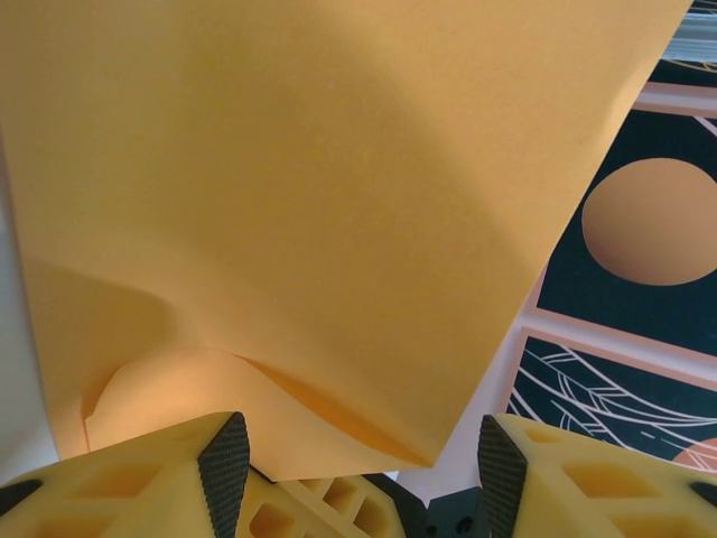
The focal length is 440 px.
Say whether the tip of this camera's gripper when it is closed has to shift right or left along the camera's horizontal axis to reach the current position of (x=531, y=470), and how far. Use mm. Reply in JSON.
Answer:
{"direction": "right", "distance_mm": 25}

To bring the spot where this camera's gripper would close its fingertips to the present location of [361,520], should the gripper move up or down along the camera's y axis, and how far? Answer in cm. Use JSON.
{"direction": "down", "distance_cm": 4.4}

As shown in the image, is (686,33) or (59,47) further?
(686,33)

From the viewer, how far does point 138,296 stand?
0.316ft

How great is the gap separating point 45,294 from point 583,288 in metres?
0.640

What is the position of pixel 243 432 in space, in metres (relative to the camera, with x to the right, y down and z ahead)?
(-0.024, 0.034, 0.093)

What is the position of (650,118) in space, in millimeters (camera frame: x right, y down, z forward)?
(408, -213, 609)

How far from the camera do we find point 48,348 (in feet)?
0.285

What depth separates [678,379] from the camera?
21.93 inches

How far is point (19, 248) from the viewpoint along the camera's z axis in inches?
3.02

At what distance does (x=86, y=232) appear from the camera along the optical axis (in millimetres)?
84

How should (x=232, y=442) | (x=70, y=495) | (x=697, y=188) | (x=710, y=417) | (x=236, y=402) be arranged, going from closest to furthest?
1. (x=70, y=495)
2. (x=232, y=442)
3. (x=236, y=402)
4. (x=710, y=417)
5. (x=697, y=188)

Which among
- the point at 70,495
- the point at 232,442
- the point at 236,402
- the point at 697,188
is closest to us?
the point at 70,495

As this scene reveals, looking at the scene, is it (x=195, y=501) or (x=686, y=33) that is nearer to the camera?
(x=195, y=501)

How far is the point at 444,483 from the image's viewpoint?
0.620 m

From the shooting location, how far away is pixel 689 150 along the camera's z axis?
0.588 metres

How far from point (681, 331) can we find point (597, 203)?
0.196 meters

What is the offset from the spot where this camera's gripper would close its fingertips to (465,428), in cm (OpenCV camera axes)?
(15.2, 18.6, 52.6)

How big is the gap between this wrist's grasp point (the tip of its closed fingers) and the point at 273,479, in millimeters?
49

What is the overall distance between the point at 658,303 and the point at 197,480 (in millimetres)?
658

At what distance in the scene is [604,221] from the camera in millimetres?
608

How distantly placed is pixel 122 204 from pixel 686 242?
26.98 inches

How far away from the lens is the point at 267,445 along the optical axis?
0.396 ft

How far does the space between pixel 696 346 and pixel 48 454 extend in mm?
681

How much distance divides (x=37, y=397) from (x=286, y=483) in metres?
0.069

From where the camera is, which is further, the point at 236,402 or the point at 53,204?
the point at 236,402

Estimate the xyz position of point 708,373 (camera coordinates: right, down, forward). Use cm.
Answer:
(44.0, 12.8, 54.8)
